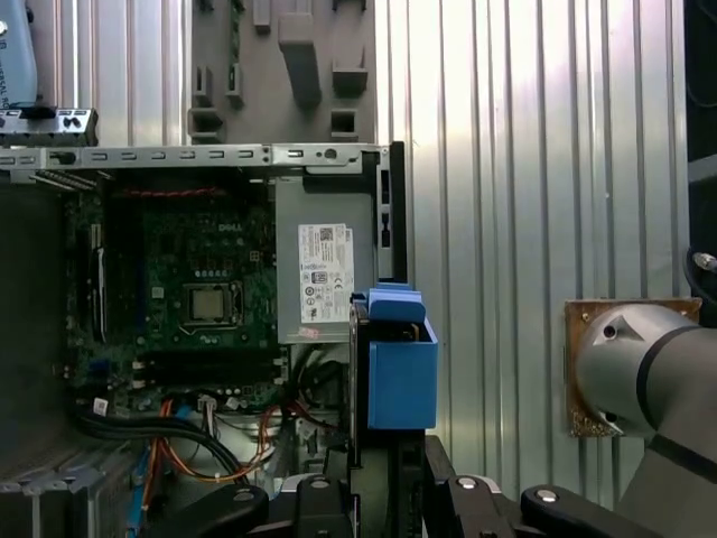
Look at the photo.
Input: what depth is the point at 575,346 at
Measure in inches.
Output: About 20.0 in.
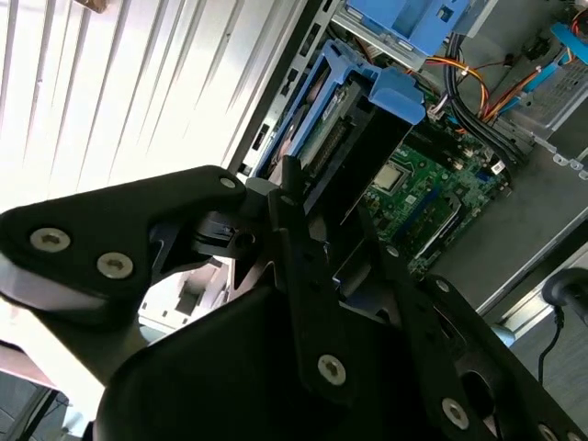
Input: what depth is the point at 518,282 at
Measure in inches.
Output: About 15.8 in.
